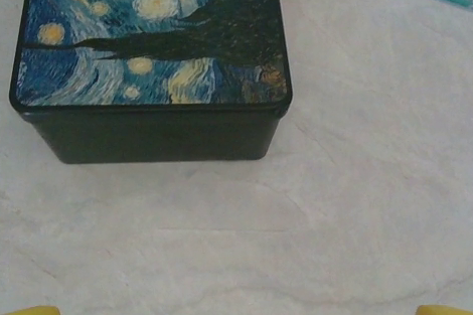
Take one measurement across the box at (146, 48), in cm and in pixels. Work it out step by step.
True span ≈ 17.6 cm
Opposite edges: (17, 48), (285, 48)
Span in pixels = 285 − 17 = 268 px
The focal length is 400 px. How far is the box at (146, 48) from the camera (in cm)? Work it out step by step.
Distance = focal length × true span / span in pixels = 400 × 17.6 / 268 = 26.3 cm
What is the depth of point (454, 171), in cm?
34.9
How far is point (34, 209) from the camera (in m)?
0.301
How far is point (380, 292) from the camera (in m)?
0.304
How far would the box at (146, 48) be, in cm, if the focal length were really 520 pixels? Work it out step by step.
Distance = focal length × true span / span in pixels = 520 × 17.6 / 268 = 34.1 cm
